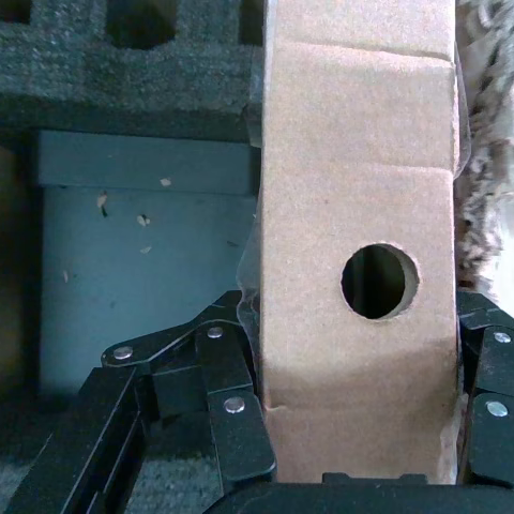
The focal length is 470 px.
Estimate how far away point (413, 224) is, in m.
0.124
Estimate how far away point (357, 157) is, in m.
0.122
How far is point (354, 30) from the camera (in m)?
0.122
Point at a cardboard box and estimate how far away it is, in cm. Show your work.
Pixel: (360, 74)
Edge pixels: (261, 240), (452, 241)
Size in pixels = sqrt((452 - 261)**2 + (241 - 240)**2) = 191 px
Real size ~ 5.1 cm
Depth = focal length * real size / size in pixels = 470 * 5.1 / 191 = 12.5 cm
